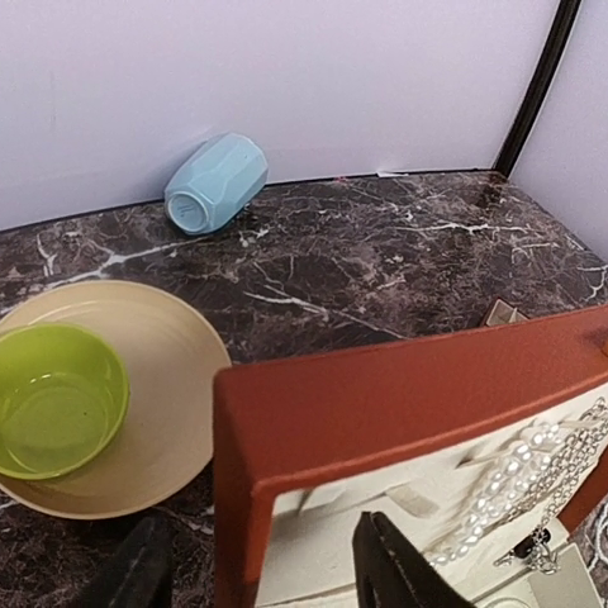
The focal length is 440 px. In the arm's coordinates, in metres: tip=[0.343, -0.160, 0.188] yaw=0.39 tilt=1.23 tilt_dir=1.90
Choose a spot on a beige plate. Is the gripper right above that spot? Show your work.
Beige plate: pixel (172, 354)
Where the gripper would land: (264, 536)
Error right in the image ≈ -0.042 m
Error up in the image ≈ 0.184 m
Image right, in the arm's axes = (cos(yaw), sin(yaw)) = (cos(0.39), sin(0.39)) = (0.925, 0.380)
Image up, in the arm's axes = (-sin(yaw), cos(yaw)) = (-0.380, 0.925)
Move = error right × image right + error up × image up = -0.042 × (0.925, 0.380) + 0.184 × (-0.380, 0.925) = (-0.109, 0.154) m
New position = tip + move = (0.343, -0.160) + (-0.109, 0.154) = (0.234, -0.006) m
Distance to move = √((-0.109)² + 0.154²) = 0.189 m
Lined up (within 0.02 m)? 0.189 ≥ 0.02, so no
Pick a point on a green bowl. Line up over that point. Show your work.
Green bowl: pixel (43, 399)
Where the gripper would land: (264, 536)
Error right in the image ≈ -0.129 m
Error up in the image ≈ 0.125 m
Image right, in the arm's axes = (cos(yaw), sin(yaw)) = (cos(0.39), sin(0.39)) = (0.925, 0.380)
Image up, in the arm's axes = (-sin(yaw), cos(yaw)) = (-0.380, 0.925)
Move = error right × image right + error up × image up = -0.129 × (0.925, 0.380) + 0.125 × (-0.380, 0.925) = (-0.167, 0.067) m
New position = tip + move = (0.343, -0.160) + (-0.167, 0.067) = (0.176, -0.093) m
Distance to move = √((-0.167)² + 0.067²) = 0.180 m
Already lined up (within 0.02 m)? 0.180 ≥ 0.02, so no
